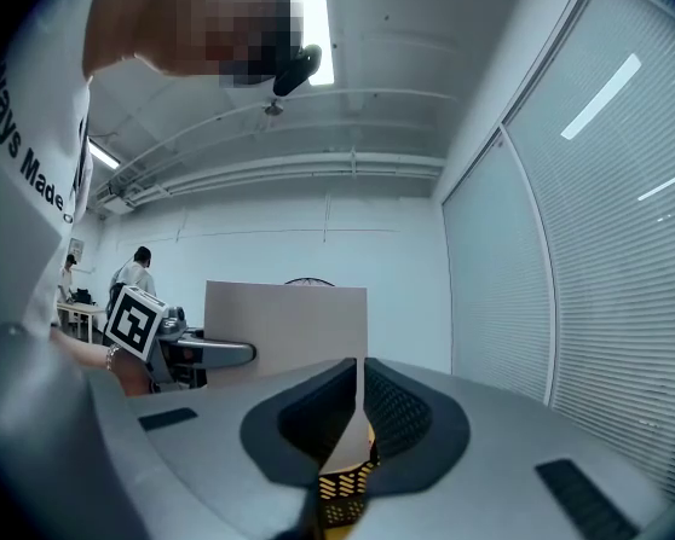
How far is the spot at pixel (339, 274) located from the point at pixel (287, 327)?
1.91 meters
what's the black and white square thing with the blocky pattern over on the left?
a fiducial marker
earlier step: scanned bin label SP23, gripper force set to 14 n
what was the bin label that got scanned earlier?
the bin label scanned earlier was SP23.
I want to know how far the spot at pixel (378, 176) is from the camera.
2.40 meters
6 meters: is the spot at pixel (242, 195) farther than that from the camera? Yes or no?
no
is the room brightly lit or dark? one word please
bright
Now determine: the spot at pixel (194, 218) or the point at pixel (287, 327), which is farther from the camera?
the spot at pixel (194, 218)
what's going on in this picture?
a wide-angle view from a gripper with dark jaws pointing at a plain pale panel, with people around it in a white room with pipes along the ceiling and blinds on the right.
